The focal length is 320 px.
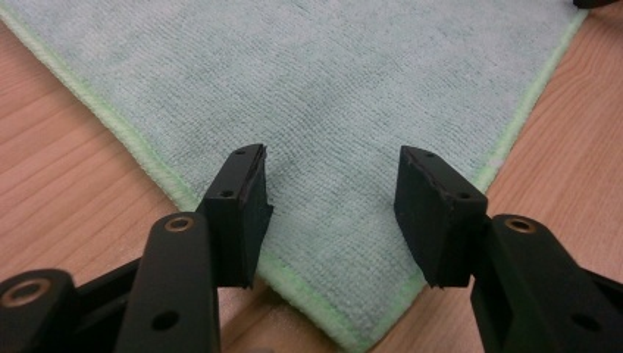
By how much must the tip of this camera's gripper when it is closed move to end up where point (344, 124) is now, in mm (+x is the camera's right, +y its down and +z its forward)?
(7, -14, 9)

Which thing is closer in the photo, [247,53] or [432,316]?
[432,316]

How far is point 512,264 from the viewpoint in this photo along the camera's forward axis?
0.194 ft

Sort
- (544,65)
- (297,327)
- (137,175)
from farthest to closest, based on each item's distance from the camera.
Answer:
(544,65) → (137,175) → (297,327)

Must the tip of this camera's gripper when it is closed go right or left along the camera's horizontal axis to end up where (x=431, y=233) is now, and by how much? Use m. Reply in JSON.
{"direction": "right", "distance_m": 0.025}

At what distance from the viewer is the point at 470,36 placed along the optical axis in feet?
0.525

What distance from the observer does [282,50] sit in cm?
13.7

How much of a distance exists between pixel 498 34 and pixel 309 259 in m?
0.155

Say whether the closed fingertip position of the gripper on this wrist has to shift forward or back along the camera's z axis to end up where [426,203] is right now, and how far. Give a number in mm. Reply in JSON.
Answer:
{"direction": "back", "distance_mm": 27}

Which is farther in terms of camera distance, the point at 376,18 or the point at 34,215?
the point at 376,18

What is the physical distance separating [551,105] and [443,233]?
4.49 inches

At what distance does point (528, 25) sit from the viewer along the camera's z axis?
16.8 centimetres

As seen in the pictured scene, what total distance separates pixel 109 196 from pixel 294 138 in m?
0.066

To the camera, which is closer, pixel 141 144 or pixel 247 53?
pixel 141 144

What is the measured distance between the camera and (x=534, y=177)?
0.407 feet

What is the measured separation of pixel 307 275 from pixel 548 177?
0.343ft

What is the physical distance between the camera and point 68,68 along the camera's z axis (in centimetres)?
12.0

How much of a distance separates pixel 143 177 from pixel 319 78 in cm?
7.5

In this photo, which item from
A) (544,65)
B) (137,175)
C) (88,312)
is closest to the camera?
(88,312)

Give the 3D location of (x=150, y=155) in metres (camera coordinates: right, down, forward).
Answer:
(-0.053, -0.007, 0.105)

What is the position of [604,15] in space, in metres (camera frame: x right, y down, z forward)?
(0.164, -0.090, 0.178)

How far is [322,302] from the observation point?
0.281ft

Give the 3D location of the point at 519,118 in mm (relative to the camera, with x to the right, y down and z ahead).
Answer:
(89, -25, 135)

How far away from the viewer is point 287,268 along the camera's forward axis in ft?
0.293

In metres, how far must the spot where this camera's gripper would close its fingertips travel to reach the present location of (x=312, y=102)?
0.027

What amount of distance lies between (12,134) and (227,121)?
8.1 cm

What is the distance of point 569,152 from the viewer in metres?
0.131
